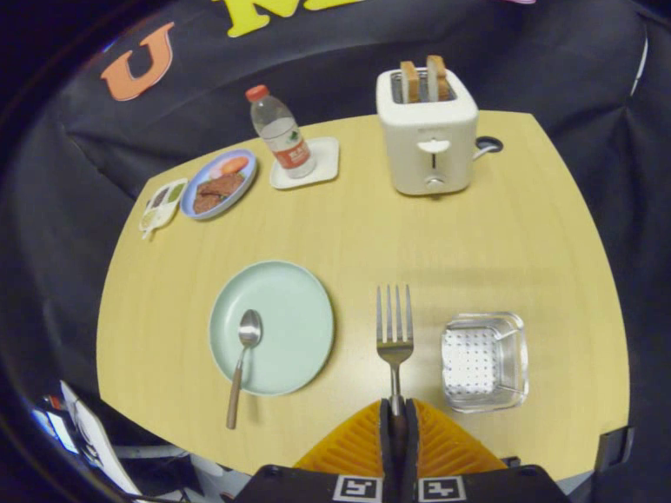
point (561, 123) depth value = 55.3 centimeters
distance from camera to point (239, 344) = 38.6 centimeters
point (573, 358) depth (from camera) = 23.5 centimeters
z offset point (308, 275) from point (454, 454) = 32.0 centimeters
